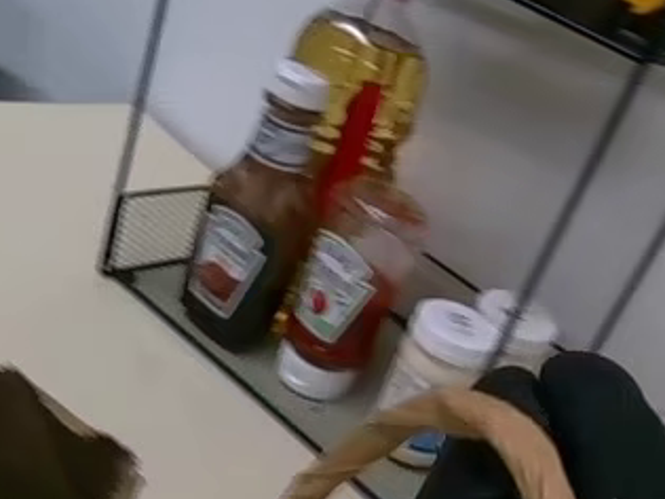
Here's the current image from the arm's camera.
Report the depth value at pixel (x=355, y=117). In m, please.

Maybe 0.528 meters.

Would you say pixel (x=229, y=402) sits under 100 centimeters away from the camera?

yes

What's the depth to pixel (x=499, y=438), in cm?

About 6.8 centimeters.

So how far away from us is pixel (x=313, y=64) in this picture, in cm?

It's 53.4 centimeters away.

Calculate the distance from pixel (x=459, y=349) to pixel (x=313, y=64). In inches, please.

Approximately 7.8 inches.

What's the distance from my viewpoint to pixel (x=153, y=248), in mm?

642 millimeters from the camera.

